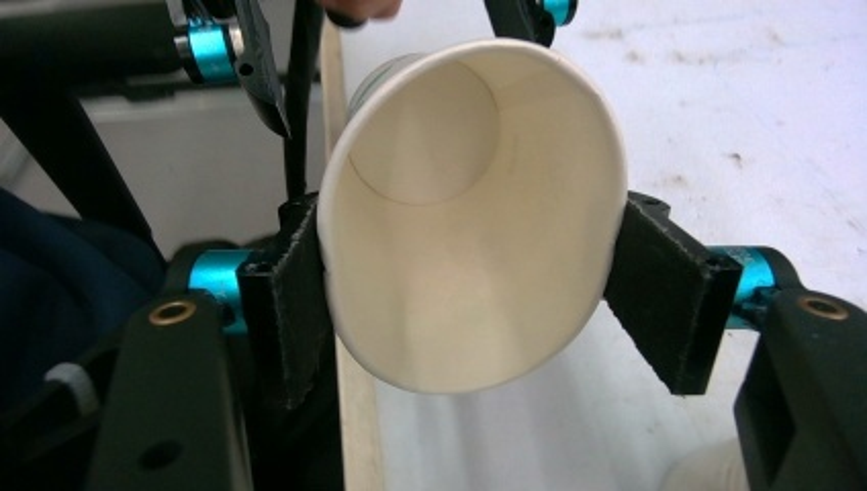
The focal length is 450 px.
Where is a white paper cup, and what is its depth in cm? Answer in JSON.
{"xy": [473, 193], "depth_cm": 14.3}
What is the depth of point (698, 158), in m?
0.299
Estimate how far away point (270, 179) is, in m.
1.153
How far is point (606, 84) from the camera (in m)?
0.349
